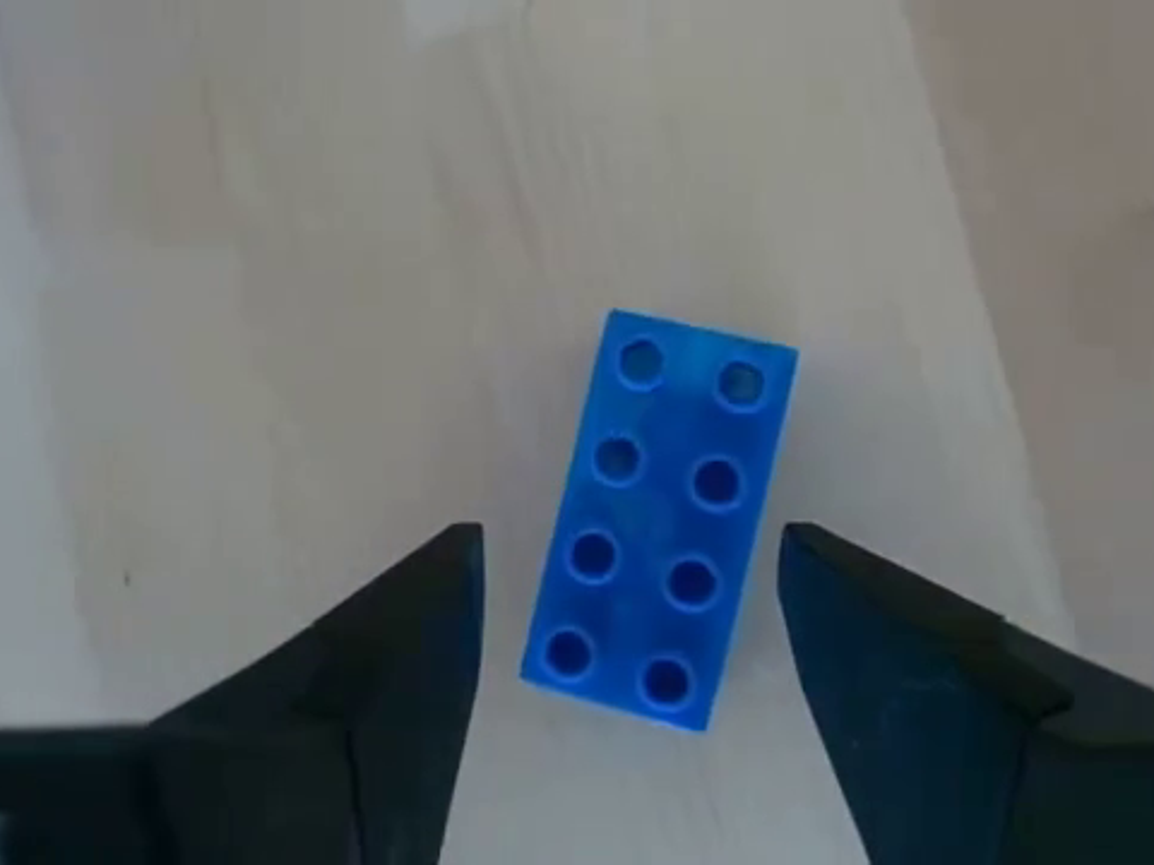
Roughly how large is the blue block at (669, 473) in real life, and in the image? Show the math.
Real span ≈ 6.3 cm
Opposite edges: (612, 705), (706, 329)
Span in the image = √((706 - 612)² + (705 - 329)²) = 388 px
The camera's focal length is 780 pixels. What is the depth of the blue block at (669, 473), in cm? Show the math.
Depth = focal length · real span / span in the image = 780 · 6.3 / 388 = 12.7 cm
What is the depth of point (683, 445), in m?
0.127
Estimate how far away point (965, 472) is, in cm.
13.7
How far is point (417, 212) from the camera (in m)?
0.159
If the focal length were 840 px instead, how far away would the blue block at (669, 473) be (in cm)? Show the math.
Depth = focal length · real span / span in the image = 840 · 6.3 / 388 = 13.6 cm
